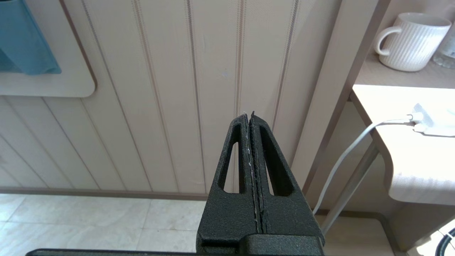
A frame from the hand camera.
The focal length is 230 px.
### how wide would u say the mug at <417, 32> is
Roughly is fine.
10 cm

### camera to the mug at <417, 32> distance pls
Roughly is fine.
42 cm

